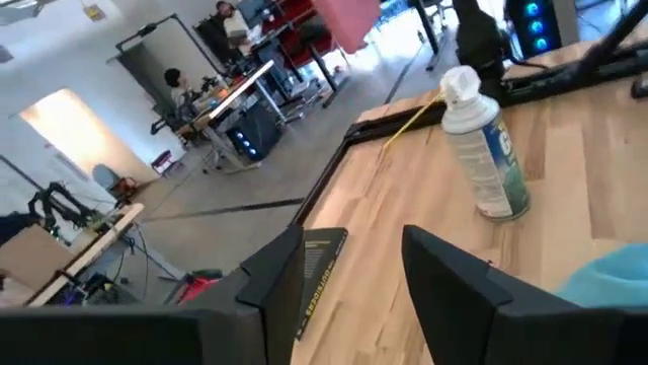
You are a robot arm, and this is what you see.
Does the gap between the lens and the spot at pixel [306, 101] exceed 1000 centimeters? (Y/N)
N.
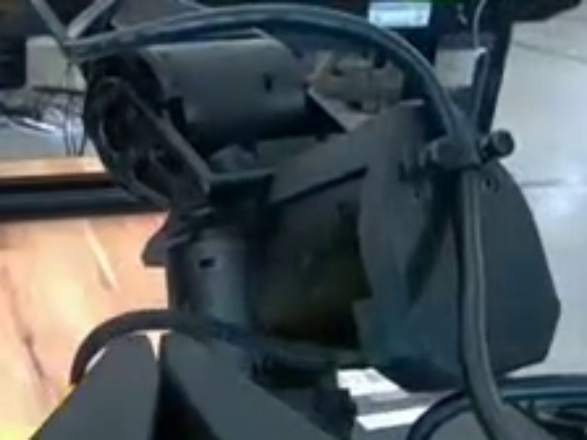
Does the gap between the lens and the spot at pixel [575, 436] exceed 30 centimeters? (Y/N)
Y.
